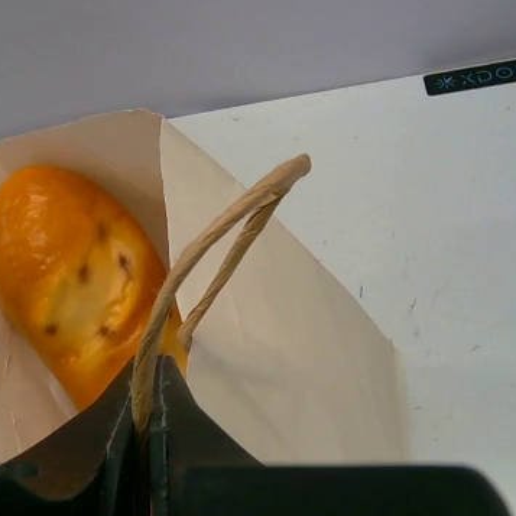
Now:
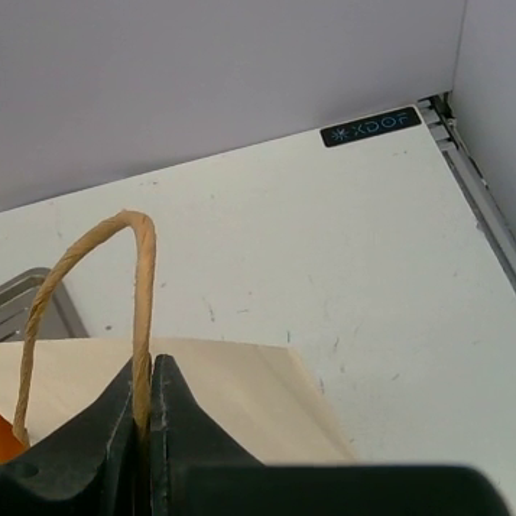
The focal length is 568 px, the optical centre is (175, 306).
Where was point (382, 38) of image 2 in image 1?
out of view
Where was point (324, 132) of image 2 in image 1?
[428, 78]
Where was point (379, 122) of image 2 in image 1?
[493, 71]
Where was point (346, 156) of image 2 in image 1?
[450, 107]
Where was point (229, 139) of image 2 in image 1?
[321, 78]
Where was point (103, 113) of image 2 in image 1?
[191, 37]
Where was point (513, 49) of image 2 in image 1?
out of view
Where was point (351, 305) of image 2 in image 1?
[436, 267]
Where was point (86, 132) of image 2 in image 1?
[170, 56]
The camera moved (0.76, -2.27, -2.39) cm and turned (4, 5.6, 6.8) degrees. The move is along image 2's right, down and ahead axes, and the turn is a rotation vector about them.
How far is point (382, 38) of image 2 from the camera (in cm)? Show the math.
Match in image 1: out of view, so can't triangulate
Depth ≈ 59.9 cm
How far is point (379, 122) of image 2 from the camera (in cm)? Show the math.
Match in image 1: (493, 71)
Lens distortion: small
Corrected for the turn = (493, 71) rotated by (-4, -5.6, -6.8) degrees = (391, 95)
Disparity in y = 95 − 122 = -27 px
Pixels from centre = 95 − 306 = -211 px
Depth = (focal length × move down − pixels from centre × move ahead) ÷ disparity = (568 × (-2.27) − (-211) × (-2.39)) ÷ (-27) = (-1289.36 − 504.29) ÷ (-27) = -1793.65 ÷ (-27) = 66.4 cm
